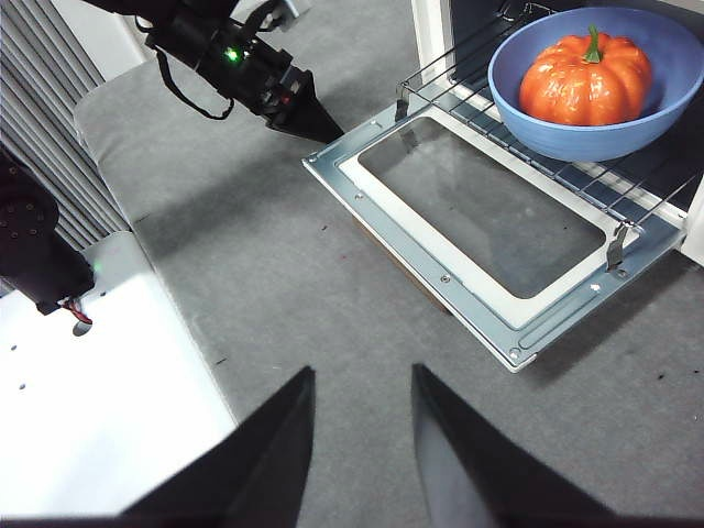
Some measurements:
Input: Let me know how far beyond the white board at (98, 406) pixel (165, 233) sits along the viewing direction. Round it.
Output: about 0.11 metres
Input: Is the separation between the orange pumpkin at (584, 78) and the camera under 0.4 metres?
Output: yes
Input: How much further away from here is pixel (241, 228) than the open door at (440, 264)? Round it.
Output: about 0.13 metres
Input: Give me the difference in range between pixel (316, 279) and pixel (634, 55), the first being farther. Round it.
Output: about 0.12 metres
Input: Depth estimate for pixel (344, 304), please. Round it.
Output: about 0.43 metres
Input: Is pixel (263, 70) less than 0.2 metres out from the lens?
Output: no
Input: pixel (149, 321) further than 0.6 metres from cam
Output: no
